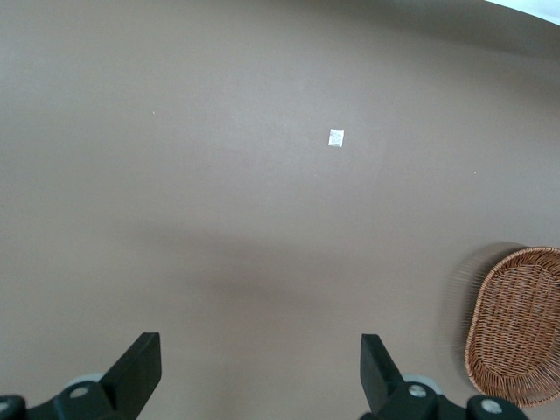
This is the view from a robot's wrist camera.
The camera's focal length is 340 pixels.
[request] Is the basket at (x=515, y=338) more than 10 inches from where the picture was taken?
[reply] Yes
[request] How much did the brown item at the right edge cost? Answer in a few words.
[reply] Can't tell from the photo.
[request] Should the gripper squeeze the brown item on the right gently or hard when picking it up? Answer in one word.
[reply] Gently
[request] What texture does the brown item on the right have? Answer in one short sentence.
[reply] It has a woven, wicker-like texture.
